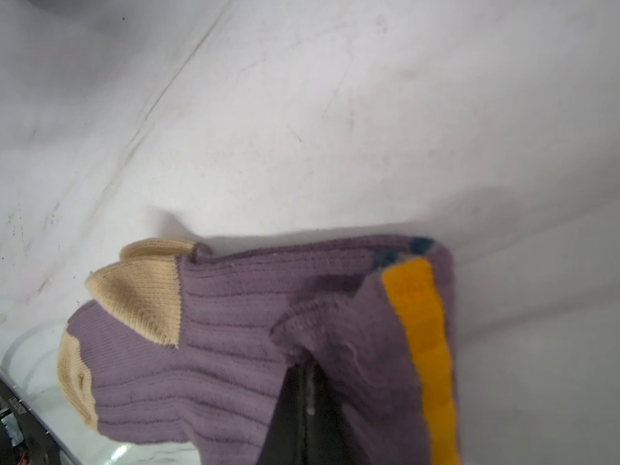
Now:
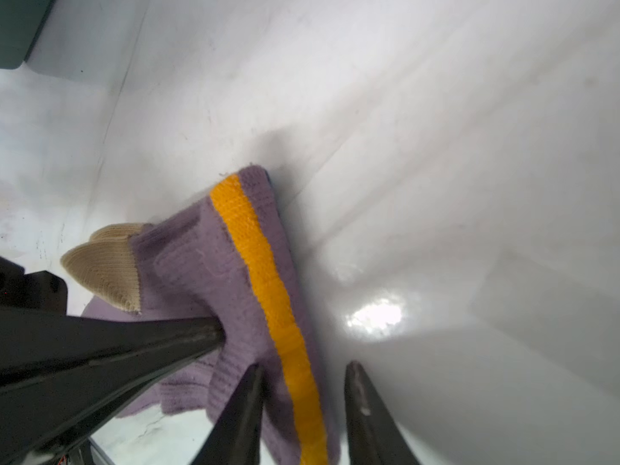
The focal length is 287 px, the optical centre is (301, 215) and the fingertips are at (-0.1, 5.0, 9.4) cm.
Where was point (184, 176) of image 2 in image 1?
[285, 187]
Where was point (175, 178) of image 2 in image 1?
[268, 186]
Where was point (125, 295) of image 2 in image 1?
[162, 327]
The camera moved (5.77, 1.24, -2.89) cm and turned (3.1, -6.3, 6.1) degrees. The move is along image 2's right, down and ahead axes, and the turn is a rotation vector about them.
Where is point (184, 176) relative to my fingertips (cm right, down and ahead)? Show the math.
Same point in image 1: (285, 187)
Lens distortion: small
Corrected for the turn = (285, 187) rotated by (-3.1, 6.3, -6.1) degrees = (314, 203)
Parallax in x = 314 - 184 = 130 px
Pixels from centre = 314 - 301 = 13 px
Depth = (focal length * move right - pixels from centre * move ahead) / parallax = (287 * 5.77 - 13 * (-2.89)) / 130 = (1655.99 - (-37.57)) / 130 = 1693.56 / 130 = 13.0 cm
Right of the camera = (x - centre x) * depth / focal length = (184 - 301) * 13.0 / 287 = -5.3 cm
Down from the camera = (y - centre y) * depth / focal length = (176 - 215) * 13.0 / 287 = -1.8 cm
Offset = (right, down, depth) - fingertips = (-5.3, -1.8, 13.0) - (-0.1, 5.0, 9.4) = (-5.2, -6.8, 3.6) cm
Between the fingers? no
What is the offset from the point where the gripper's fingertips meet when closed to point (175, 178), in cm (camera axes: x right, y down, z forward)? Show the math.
Same point in image 1: (268, 186)
Lens distortion: small
Corrected for the turn = (268, 186) rotated by (-3.1, 6.3, -6.1) degrees = (298, 204)
Parallax in x = 298 - 175 = 123 px
Pixels from centre = 298 - 301 = -3 px
Depth = (focal length * move right - pixels from centre * move ahead) / parallax = (287 * 5.77 - (-3) * (-2.89)) / 123 = (1655.99 - 8.67) / 123 = 1647.32 / 123 = 13.4 cm
Right of the camera = (x - centre x) * depth / focal length = (175 - 301) * 13.4 / 287 = -5.9 cm
Down from the camera = (y - centre y) * depth / focal length = (178 - 215) * 13.4 / 287 = -1.7 cm
Offset = (right, down, depth) - fingertips = (-5.9, -1.7, 13.4) - (-0.1, 5.0, 9.4) = (-5.8, -6.7, 4.0) cm
Between the fingers? no
